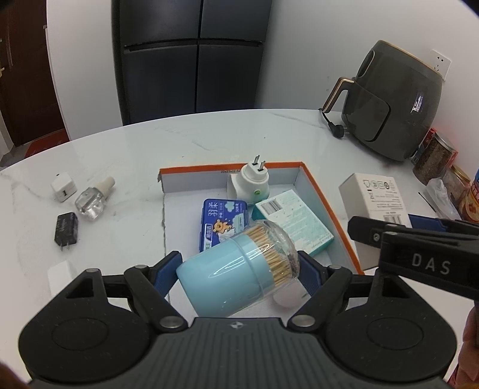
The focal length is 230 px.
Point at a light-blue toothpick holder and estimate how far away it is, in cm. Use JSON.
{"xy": [221, 281], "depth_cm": 11.4}
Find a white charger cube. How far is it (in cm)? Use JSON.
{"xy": [63, 188], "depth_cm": 28.9}
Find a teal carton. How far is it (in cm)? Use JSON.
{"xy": [296, 224], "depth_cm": 28.8}
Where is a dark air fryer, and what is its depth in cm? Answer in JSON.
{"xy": [398, 104], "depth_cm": 39.0}
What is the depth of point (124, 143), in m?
0.414
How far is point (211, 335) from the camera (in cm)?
5.3
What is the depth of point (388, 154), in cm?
48.5
